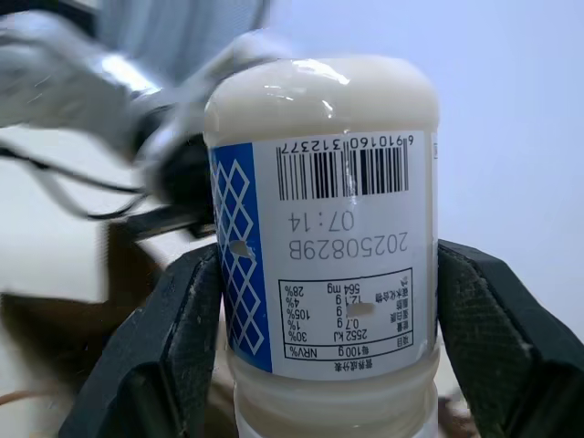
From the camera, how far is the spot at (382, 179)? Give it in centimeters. 7.2 cm.
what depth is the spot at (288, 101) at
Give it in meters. 0.070 m.
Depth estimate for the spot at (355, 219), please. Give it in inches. 2.8 in.
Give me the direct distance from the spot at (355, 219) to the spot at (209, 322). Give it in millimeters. 42 mm.
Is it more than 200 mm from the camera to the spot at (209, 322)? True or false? False.
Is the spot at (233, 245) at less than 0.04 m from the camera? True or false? False.
